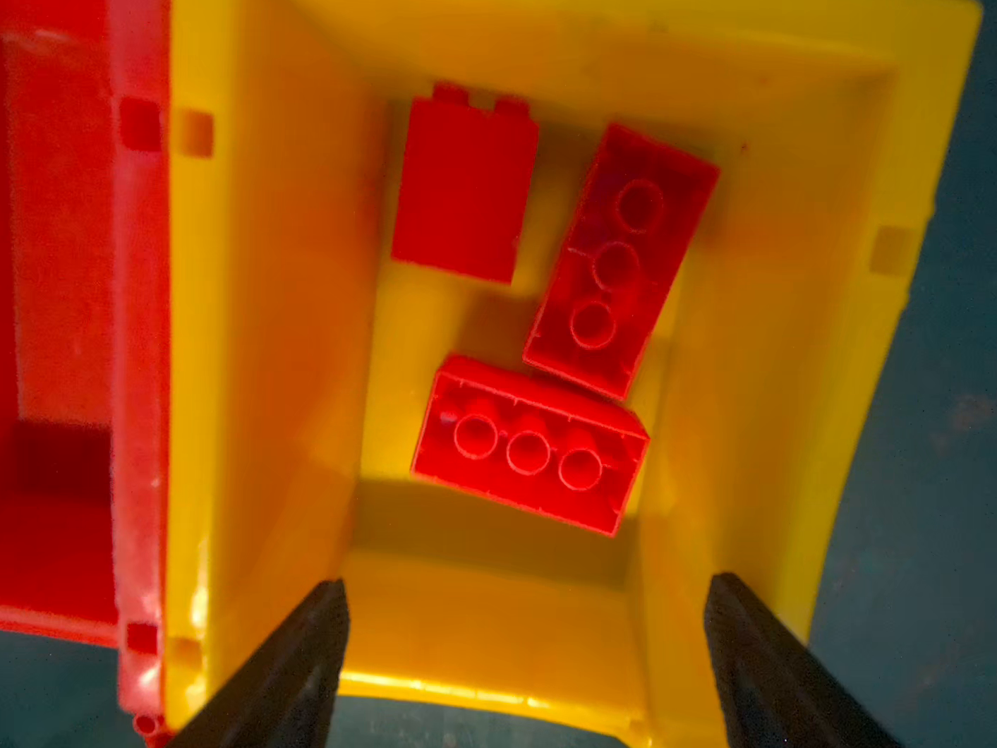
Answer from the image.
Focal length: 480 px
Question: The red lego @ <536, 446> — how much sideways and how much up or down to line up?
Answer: Right 0.4 inches; up 0.1 inches.

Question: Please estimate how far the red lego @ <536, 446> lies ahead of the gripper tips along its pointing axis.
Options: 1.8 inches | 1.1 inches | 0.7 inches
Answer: 1.8 inches

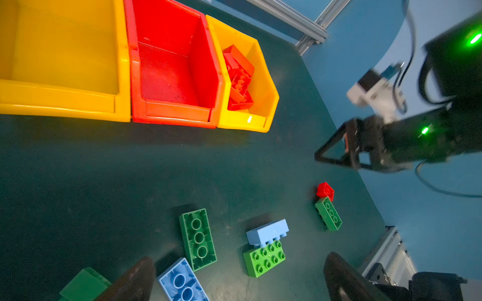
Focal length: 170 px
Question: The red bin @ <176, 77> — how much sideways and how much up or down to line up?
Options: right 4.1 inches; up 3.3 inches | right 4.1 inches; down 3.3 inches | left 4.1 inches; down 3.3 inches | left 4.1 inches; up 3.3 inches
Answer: left 4.1 inches; up 3.3 inches

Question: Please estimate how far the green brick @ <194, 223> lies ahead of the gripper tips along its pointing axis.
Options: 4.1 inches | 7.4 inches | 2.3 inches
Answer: 4.1 inches

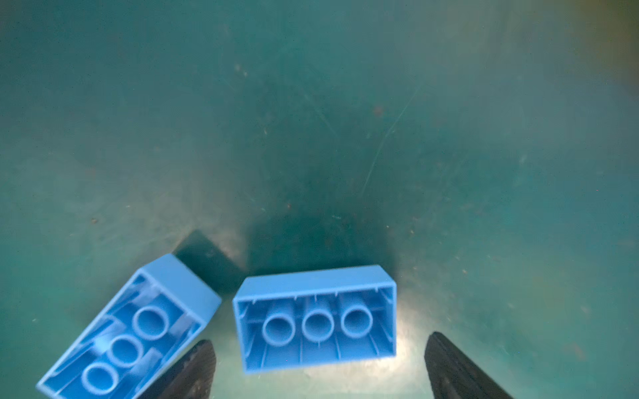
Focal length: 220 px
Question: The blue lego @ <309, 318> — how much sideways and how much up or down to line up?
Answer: Left 0.0 inches; up 0.3 inches.

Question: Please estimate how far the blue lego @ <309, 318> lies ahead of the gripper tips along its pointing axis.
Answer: 0.3 inches.

